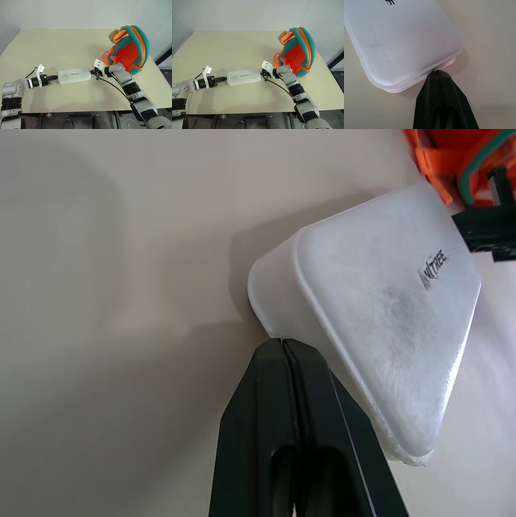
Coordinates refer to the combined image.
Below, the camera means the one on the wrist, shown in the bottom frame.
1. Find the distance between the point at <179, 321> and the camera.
9.4 centimetres
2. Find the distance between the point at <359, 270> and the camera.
10.5 centimetres
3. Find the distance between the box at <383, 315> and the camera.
10.4 centimetres
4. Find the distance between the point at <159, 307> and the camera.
9.2 centimetres
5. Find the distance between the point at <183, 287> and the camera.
9.8 centimetres
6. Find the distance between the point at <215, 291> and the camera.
10.5 centimetres
